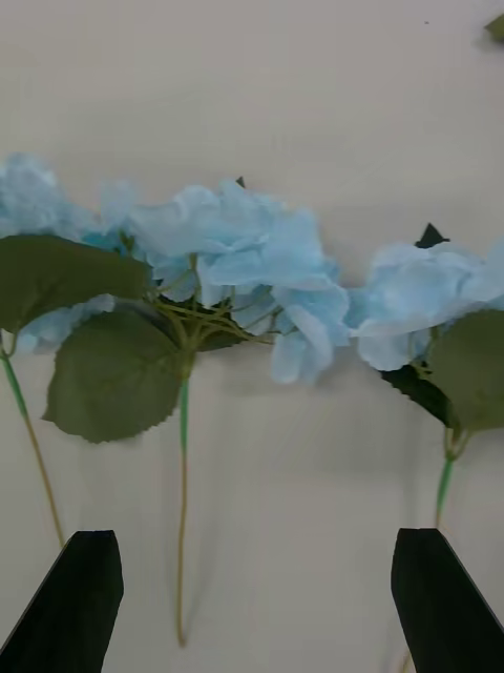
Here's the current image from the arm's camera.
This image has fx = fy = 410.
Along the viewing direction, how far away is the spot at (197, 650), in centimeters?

28.4 centimeters.

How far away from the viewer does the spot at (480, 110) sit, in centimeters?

24.1 centimeters.

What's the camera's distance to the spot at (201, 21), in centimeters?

27.6 centimeters.

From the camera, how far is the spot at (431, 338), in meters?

0.186 meters.

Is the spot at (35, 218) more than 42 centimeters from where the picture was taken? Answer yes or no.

No.

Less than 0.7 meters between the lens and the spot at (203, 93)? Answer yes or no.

Yes.

